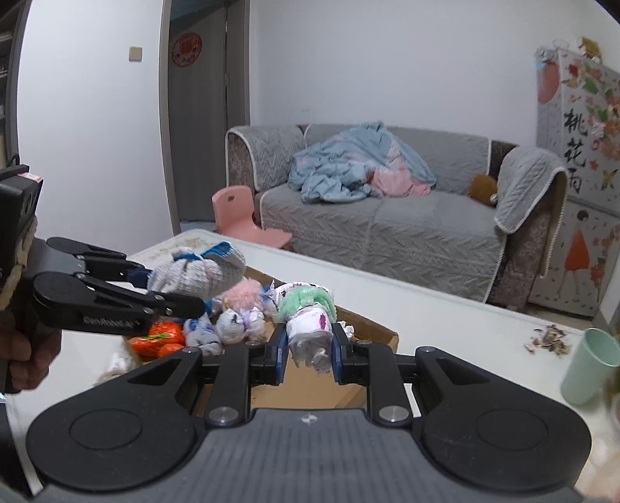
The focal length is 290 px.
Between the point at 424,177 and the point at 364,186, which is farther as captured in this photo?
the point at 424,177

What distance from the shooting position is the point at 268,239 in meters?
1.329

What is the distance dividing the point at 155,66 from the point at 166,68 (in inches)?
3.07

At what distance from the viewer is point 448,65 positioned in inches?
48.90

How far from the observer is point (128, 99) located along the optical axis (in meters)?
1.114

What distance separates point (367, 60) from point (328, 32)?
1.204 ft

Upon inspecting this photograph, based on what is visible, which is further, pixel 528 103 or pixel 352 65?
pixel 352 65

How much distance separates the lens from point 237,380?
7.3 centimetres

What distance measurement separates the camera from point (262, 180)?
145.7cm

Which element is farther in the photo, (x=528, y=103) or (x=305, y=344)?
(x=528, y=103)

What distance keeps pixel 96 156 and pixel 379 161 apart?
1.463 m

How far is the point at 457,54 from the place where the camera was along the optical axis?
118.3 cm

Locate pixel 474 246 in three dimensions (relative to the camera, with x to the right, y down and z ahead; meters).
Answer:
(0.646, -0.072, 0.979)

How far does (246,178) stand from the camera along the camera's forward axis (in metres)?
1.436

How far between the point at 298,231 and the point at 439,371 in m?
1.301

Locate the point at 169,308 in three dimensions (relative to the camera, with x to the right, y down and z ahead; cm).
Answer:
(-9.8, 3.1, 18.9)

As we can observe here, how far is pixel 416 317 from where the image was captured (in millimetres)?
413
